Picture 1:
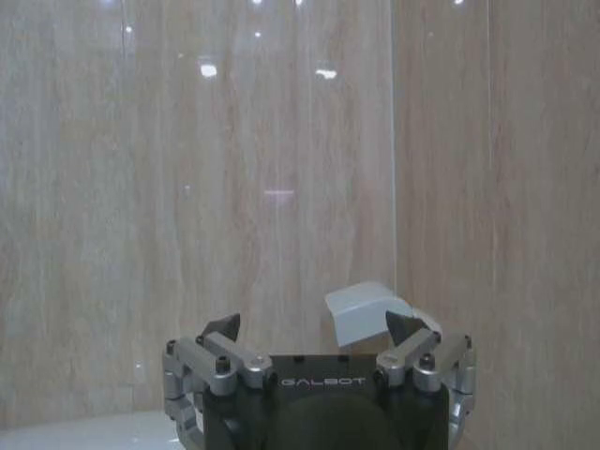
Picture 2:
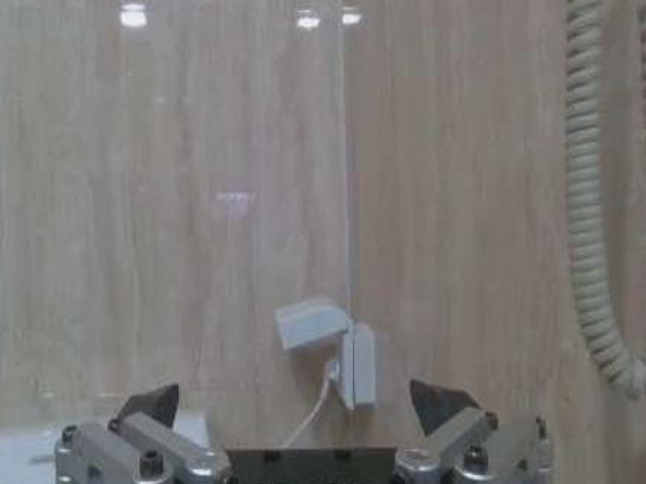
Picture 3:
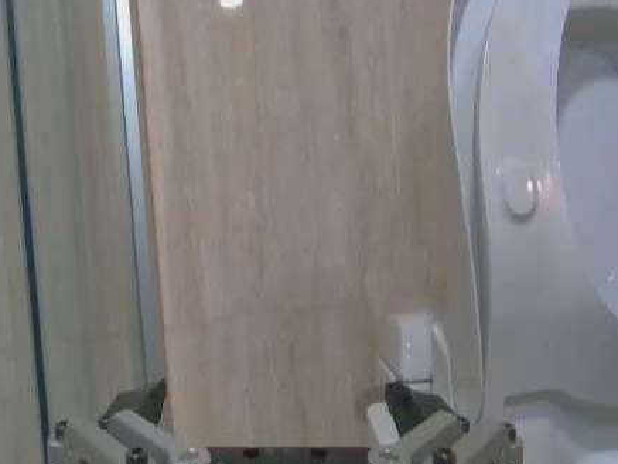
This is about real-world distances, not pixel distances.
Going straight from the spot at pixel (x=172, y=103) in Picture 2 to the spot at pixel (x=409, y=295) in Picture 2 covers 494 millimeters.
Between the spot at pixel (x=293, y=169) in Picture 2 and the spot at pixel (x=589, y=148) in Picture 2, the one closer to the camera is the spot at pixel (x=589, y=148) in Picture 2.
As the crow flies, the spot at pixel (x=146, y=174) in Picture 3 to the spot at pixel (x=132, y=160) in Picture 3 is 40 millimeters.
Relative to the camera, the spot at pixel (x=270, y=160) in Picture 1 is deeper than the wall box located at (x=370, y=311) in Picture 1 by 115 millimeters.
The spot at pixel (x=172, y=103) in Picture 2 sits 849 millimeters from the camera.
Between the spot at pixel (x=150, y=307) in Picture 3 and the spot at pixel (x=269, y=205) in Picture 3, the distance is 247 millimeters.
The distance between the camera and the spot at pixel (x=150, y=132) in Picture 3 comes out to 813 millimeters.
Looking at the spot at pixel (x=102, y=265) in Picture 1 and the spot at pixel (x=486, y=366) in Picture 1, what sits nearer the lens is the spot at pixel (x=486, y=366) in Picture 1.
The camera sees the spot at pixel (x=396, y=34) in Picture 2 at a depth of 706 millimeters.
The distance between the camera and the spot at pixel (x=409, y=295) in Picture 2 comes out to 661 millimeters.
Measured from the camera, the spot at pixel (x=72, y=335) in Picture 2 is 810 millimeters away.
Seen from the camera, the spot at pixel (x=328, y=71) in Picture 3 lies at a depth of 810 millimeters.
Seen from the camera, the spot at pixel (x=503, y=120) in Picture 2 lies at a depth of 450 millimeters.
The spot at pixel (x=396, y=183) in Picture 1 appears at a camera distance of 584 millimeters.
